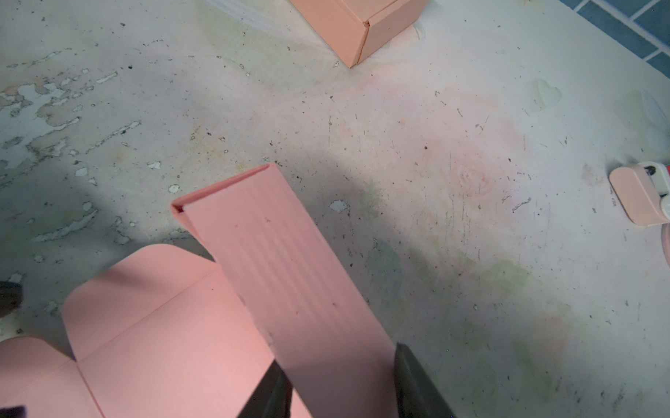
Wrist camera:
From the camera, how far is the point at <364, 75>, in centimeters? 25.6 centimeters
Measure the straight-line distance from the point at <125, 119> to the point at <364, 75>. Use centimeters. 21.2 centimeters
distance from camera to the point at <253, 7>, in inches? 10.0 inches
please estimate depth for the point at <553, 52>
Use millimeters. 315 millimeters
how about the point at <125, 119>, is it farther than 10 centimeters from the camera yes
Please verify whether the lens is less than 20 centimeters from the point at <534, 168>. no
